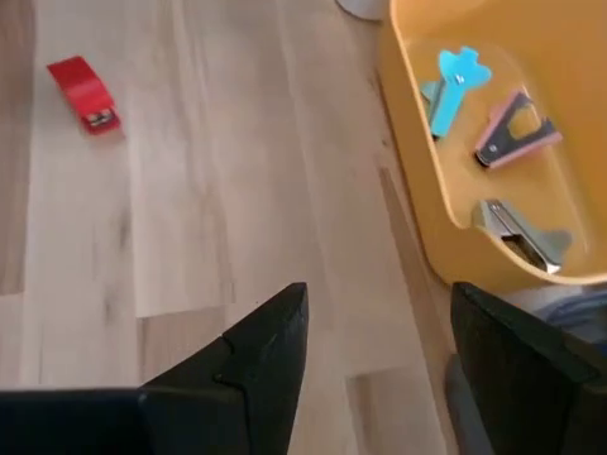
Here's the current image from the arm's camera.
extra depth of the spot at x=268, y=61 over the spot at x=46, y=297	0.067 metres
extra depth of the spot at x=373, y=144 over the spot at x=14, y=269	0.054 metres
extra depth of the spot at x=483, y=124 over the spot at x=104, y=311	0.070 metres
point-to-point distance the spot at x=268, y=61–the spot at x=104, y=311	0.170 metres
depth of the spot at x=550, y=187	0.250 metres
